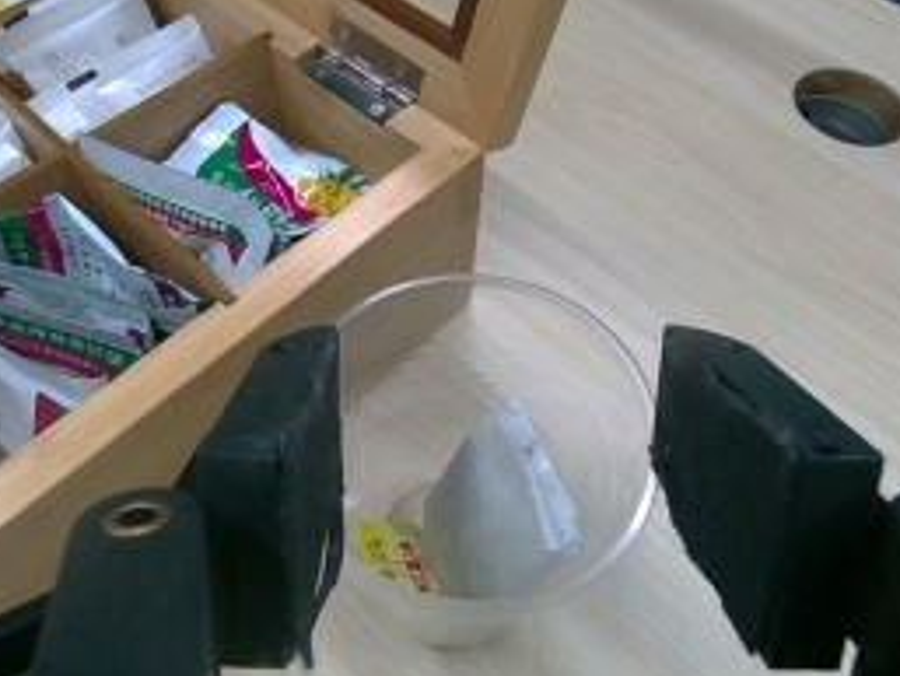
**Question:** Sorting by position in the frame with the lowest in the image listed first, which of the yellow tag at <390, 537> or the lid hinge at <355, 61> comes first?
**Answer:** The yellow tag.

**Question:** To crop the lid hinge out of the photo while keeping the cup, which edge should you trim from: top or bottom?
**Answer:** Top.

